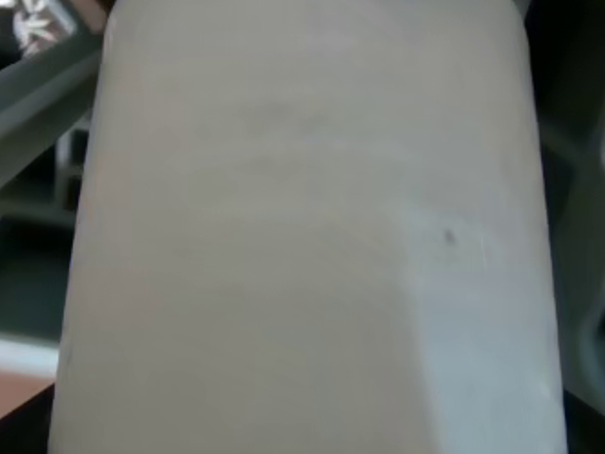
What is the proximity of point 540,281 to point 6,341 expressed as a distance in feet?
0.333

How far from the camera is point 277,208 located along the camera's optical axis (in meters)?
0.058

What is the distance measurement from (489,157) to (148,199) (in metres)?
0.037

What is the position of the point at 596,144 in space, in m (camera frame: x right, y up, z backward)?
(0.055, 0.015, -0.108)

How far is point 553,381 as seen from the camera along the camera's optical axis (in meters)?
0.069

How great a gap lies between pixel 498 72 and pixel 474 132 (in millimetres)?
11

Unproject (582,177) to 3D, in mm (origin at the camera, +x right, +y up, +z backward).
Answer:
(54, 9, -112)

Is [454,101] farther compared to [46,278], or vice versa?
[46,278]

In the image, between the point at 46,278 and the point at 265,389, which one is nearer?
the point at 265,389

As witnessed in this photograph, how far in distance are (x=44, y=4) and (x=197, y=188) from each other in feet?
0.373

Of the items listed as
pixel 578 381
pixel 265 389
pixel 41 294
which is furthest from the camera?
pixel 41 294

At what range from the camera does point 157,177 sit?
6.2cm

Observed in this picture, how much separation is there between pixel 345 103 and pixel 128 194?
0.082 feet

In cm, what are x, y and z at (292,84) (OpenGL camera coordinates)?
(-0.1, 1.5, -6.2)

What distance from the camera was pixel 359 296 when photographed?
0.056 metres

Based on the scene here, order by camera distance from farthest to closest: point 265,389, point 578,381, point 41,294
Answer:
point 41,294
point 578,381
point 265,389

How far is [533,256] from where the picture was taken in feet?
0.222

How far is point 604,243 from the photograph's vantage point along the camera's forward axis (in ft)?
0.336

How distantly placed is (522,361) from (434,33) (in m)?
0.037

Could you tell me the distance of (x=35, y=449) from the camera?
0.072 meters

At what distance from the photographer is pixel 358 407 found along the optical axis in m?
0.053

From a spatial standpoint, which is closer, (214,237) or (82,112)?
(214,237)

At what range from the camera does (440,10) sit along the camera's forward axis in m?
0.067
